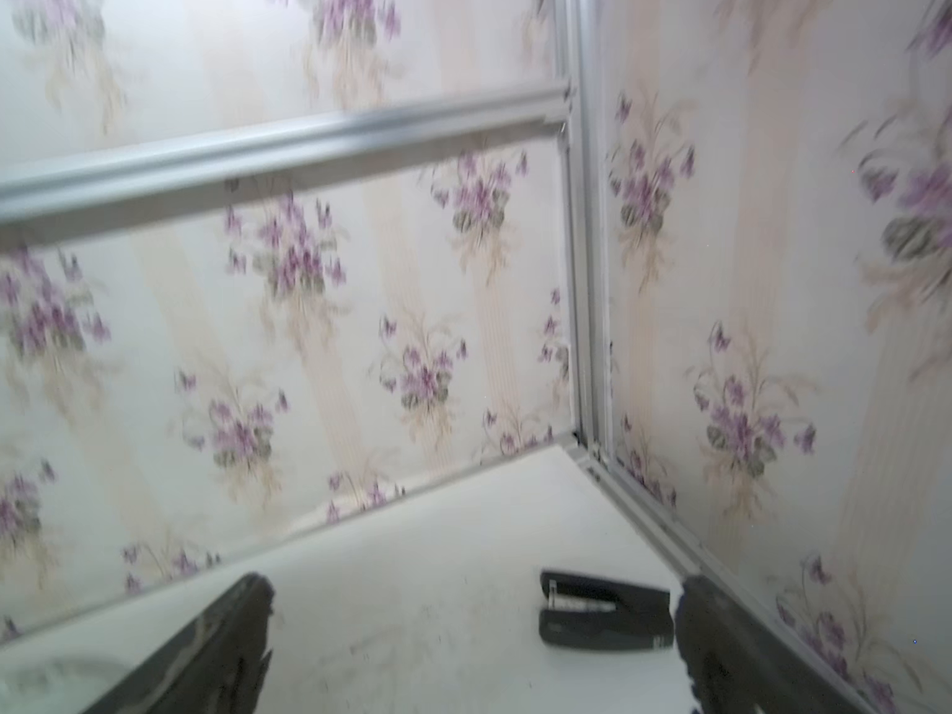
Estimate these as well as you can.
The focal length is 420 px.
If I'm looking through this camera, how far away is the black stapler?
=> Somewhere near 13.1 inches.
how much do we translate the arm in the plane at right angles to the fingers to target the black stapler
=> The offset is 4.4 inches to the right and 9.0 inches down.
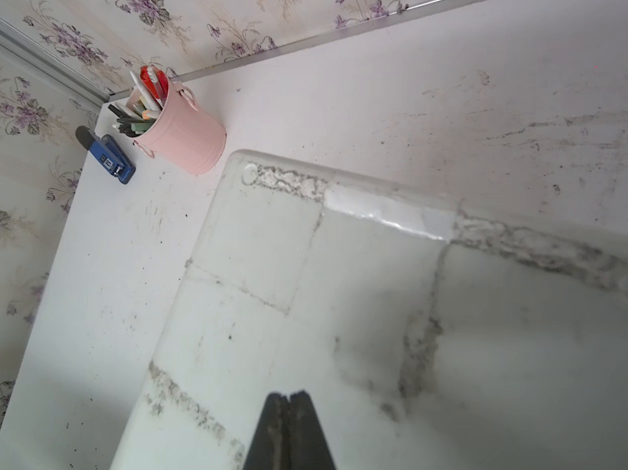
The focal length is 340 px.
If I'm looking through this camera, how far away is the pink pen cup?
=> Somewhere near 18.1 inches.
